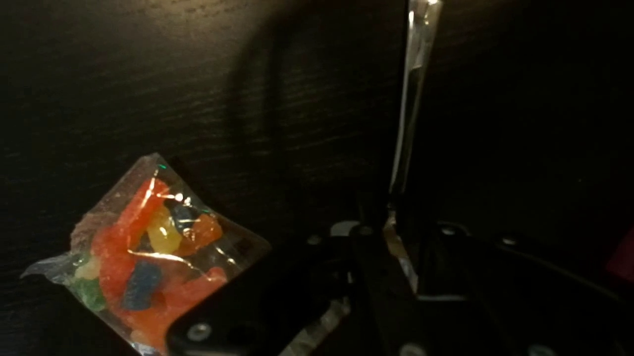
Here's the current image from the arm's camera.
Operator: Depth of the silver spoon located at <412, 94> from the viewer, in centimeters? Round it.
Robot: 15cm
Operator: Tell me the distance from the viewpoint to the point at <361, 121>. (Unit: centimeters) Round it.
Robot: 16cm
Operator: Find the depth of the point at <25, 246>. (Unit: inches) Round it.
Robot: 7in
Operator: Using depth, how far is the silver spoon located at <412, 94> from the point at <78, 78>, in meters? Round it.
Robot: 0.14m
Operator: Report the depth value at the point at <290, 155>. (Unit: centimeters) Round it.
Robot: 16cm
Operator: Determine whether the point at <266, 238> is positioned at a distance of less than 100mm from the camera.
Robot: No
